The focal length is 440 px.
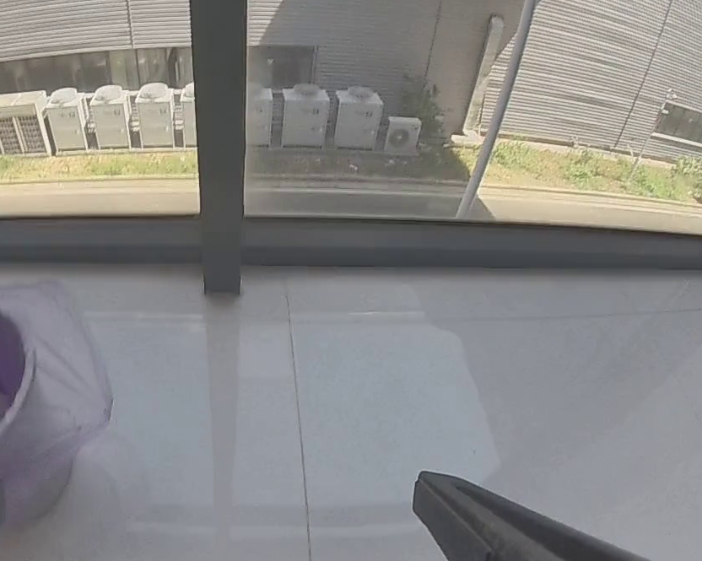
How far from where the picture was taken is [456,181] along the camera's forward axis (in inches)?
27.23

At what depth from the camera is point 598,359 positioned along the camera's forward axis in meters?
0.662

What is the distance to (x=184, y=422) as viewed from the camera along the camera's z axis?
45.3 centimetres

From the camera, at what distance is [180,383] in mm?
486

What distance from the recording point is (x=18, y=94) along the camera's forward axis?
0.442 meters

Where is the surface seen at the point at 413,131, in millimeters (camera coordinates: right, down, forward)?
(93, -206, 611)

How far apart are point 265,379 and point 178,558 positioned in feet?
0.751

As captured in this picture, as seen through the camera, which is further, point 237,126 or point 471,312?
point 471,312

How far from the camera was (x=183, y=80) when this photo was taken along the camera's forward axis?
491mm

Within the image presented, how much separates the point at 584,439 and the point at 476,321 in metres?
0.219

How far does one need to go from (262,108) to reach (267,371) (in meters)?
0.336

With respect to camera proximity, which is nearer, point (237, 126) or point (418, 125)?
point (237, 126)

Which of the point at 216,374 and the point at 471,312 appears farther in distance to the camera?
the point at 471,312

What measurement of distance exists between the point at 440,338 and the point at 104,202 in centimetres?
53.7

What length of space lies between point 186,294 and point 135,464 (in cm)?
25.3

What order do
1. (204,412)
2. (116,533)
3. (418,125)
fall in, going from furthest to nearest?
(418,125), (204,412), (116,533)

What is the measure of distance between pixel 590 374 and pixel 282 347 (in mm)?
454

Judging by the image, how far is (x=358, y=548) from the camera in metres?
0.409

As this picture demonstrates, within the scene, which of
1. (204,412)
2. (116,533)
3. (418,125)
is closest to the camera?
(116,533)

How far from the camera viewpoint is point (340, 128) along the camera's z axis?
0.586 metres

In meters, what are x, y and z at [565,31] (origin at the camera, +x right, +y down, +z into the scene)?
(0.316, -0.329, 0.555)

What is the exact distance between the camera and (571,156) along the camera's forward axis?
0.701 metres

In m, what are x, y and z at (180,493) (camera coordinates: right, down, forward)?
(-0.162, 0.222, 0.398)
